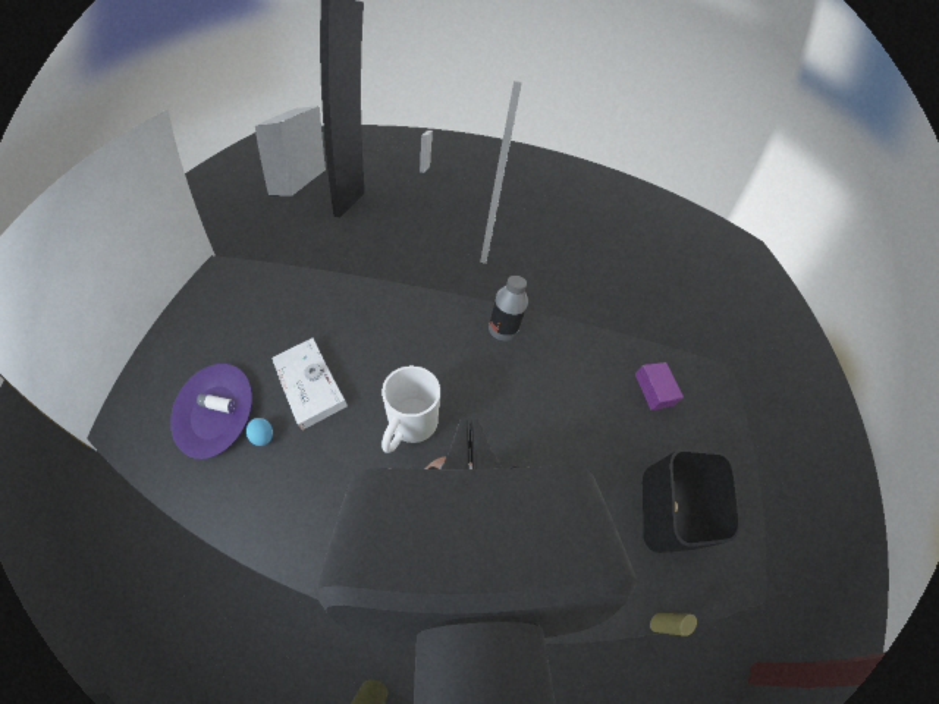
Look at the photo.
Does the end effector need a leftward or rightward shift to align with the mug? left
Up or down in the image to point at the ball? down
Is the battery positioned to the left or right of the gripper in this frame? left
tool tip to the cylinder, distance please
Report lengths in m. 0.401
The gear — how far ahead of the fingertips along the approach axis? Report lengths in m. 0.249
